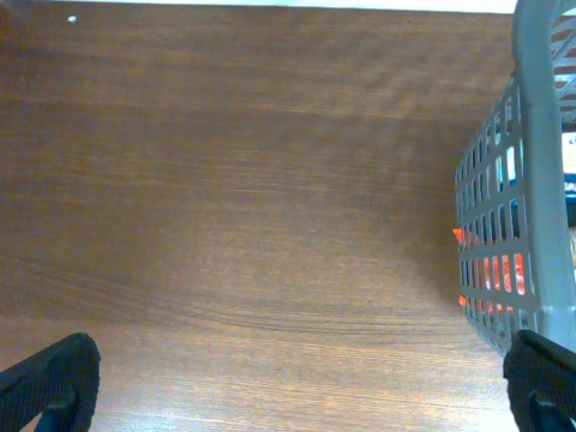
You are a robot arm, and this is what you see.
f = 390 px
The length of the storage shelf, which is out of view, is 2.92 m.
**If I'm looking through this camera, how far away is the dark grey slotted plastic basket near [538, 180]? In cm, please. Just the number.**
18.0

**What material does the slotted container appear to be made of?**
It appears to be made of plastic.

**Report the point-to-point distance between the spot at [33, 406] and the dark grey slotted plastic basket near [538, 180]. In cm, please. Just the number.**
20.5

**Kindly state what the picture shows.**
The picture shows a mostly bare brown wood-grain surface with a grey slotted basket holding some items at the right edge and dark gripper tips in the lower corners.

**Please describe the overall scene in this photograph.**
A grey slotted basket stands at the right side of a brown surface with a wood-grain pattern, and some coloured items are partly visible through its openings. The rest of the surface is largely empty. Dark gripper tips appear at the lower left and lower right corners.

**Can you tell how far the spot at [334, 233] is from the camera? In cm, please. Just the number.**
46.6

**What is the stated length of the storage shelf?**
The stated length of the storage shelf is 2.92 m.

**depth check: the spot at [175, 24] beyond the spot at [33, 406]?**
yep

